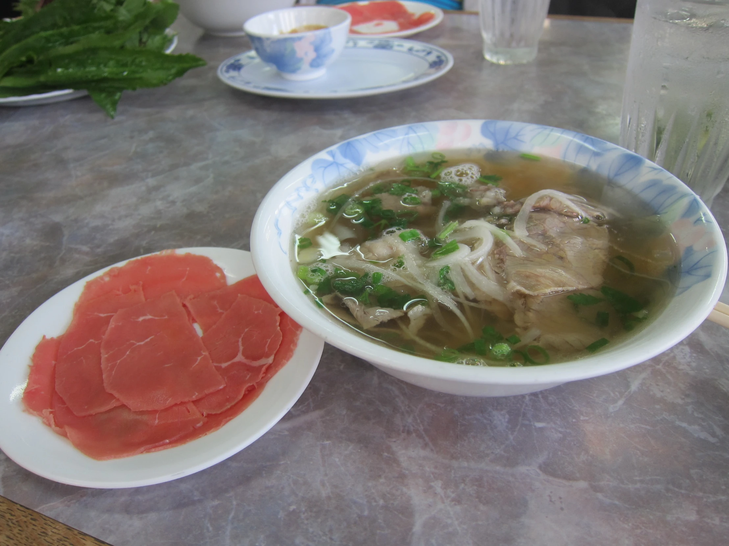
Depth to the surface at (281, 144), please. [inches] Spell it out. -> nineteen inches
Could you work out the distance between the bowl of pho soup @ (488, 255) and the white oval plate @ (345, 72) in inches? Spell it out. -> thirteen inches
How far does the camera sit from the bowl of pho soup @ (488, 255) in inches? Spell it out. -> twelve inches
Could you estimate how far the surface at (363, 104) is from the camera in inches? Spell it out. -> twenty-one inches
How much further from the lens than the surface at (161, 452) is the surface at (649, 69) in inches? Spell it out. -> four inches
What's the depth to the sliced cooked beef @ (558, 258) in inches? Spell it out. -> eleven inches
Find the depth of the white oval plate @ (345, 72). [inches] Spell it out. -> twenty-two inches
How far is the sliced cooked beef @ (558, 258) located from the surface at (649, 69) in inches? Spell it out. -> six inches
